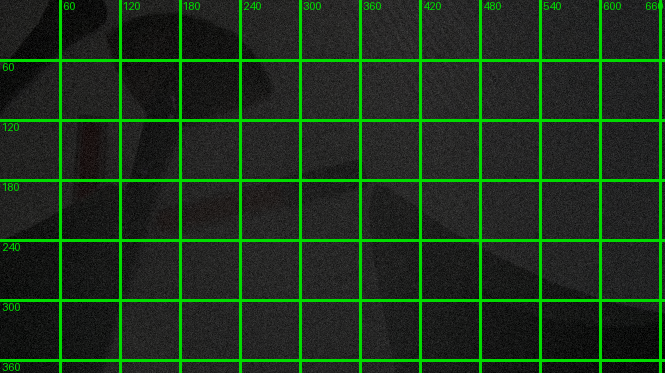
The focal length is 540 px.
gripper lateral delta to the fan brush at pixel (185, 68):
3.4 cm left.
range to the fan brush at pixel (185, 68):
25.2 cm.
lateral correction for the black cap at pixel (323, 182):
Right.
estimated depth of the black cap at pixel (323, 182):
24.3 cm.
